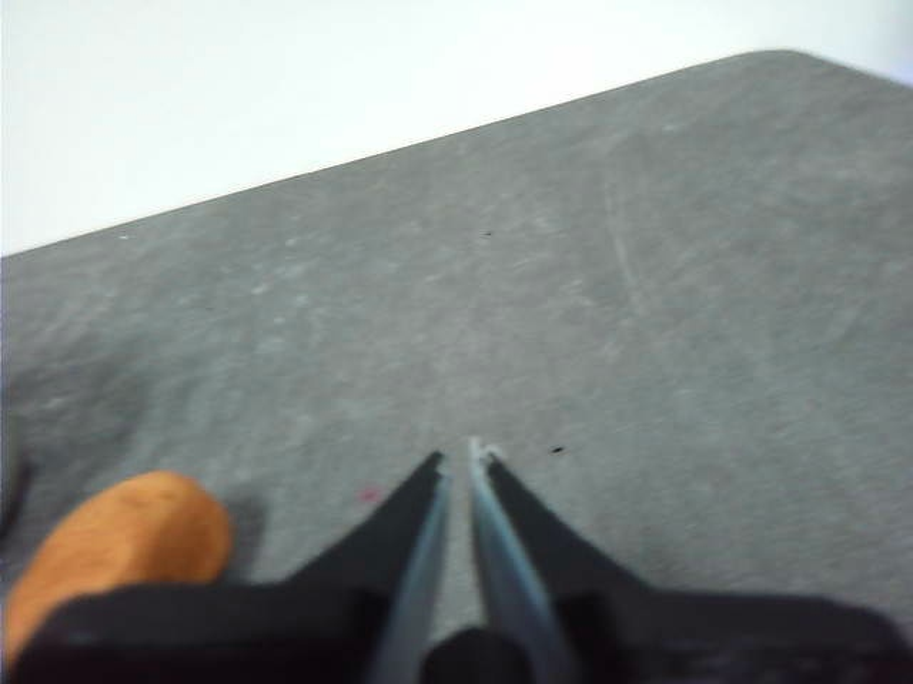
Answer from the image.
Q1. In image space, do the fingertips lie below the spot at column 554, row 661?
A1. No

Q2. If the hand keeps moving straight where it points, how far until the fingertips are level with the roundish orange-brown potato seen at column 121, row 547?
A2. 7.5 cm

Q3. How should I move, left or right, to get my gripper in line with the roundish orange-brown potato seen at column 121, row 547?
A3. Left

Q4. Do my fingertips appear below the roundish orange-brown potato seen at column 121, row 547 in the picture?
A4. No

